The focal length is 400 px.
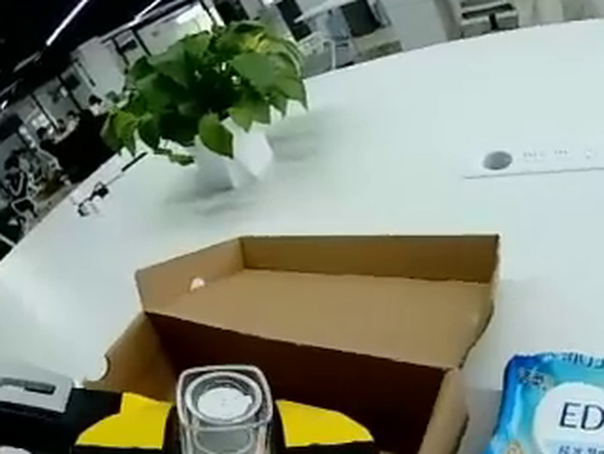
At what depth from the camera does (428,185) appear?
0.48m

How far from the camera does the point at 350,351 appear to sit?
0.743 feet

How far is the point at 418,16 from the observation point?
261.4 cm

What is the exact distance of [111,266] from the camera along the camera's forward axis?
27.69 inches

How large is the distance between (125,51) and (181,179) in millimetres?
5446

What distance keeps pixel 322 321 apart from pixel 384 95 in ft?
2.03

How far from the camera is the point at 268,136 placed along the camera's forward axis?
87.2cm

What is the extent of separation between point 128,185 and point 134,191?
0.10m

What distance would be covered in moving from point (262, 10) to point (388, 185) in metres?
5.90

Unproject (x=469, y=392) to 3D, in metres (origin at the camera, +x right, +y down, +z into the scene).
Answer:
(0.129, 0.119, 0.257)

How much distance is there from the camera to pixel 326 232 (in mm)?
494

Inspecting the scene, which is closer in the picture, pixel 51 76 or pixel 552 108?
pixel 552 108

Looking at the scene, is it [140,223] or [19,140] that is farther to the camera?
[19,140]

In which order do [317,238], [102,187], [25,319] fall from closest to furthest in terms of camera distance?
[317,238] < [25,319] < [102,187]

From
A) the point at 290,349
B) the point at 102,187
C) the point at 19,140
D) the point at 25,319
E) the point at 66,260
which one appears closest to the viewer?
the point at 290,349

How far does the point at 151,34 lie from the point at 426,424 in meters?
6.22

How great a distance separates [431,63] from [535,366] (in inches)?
30.10

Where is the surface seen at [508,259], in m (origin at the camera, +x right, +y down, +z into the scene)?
(0.196, 0.028, 0.336)

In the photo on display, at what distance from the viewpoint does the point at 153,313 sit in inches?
13.50

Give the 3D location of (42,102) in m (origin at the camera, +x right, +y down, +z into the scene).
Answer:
(-3.822, -1.937, 4.833)

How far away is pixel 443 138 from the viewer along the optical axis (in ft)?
1.80

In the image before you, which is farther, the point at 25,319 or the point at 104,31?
the point at 104,31

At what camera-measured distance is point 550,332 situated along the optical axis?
26.0 centimetres
